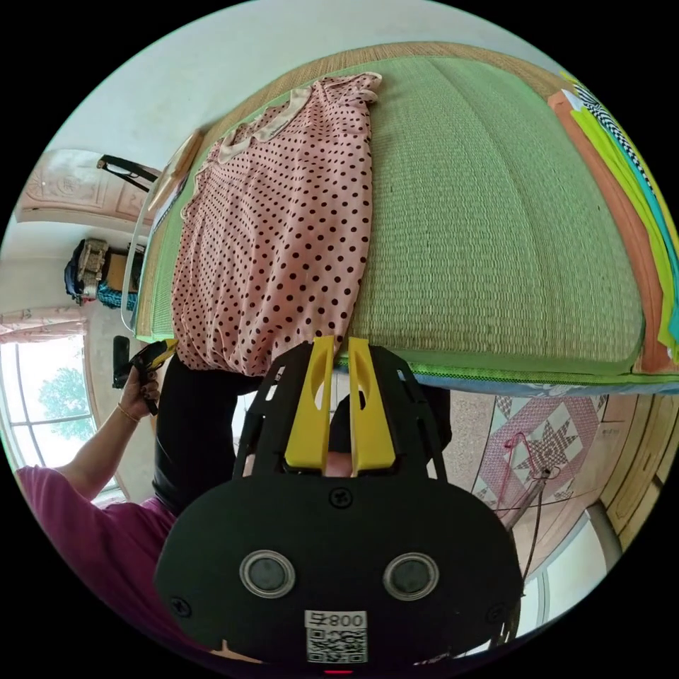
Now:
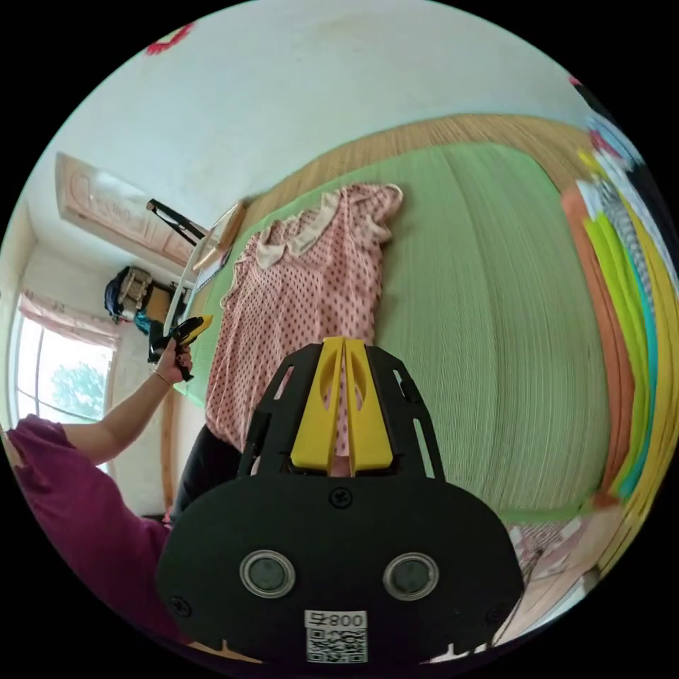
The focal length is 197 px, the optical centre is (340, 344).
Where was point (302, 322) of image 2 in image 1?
[277, 185]
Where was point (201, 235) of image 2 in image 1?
[155, 178]
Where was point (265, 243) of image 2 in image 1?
[229, 145]
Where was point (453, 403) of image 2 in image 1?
[481, 218]
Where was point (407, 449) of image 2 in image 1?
on the gripper
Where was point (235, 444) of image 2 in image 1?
[205, 358]
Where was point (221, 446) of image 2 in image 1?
[190, 373]
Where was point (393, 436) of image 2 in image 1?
on the gripper
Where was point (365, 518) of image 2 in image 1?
on the gripper
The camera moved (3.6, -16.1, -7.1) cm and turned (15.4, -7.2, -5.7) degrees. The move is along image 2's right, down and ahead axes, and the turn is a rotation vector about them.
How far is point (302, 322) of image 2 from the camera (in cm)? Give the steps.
In image 1: (277, 185)
Lens distortion: too large to triangulate
Depth by eye: about 42.2 cm
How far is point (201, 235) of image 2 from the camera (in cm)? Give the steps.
In image 1: (155, 178)
Lens distortion: too large to triangulate
Depth by eye: about 119.7 cm
